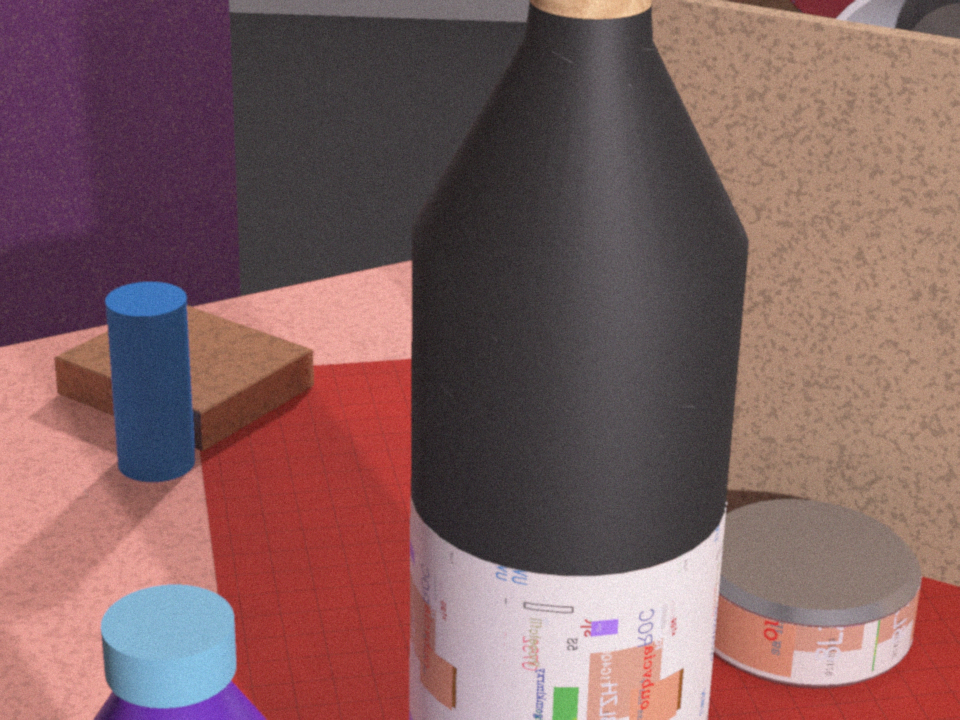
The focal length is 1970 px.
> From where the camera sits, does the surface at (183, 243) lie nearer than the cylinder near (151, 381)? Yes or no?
No
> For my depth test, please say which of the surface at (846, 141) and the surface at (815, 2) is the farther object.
surface at (815, 2)
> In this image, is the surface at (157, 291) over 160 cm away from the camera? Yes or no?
No
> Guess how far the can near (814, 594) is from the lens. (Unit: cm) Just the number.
72
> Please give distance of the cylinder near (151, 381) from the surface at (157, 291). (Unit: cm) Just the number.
4
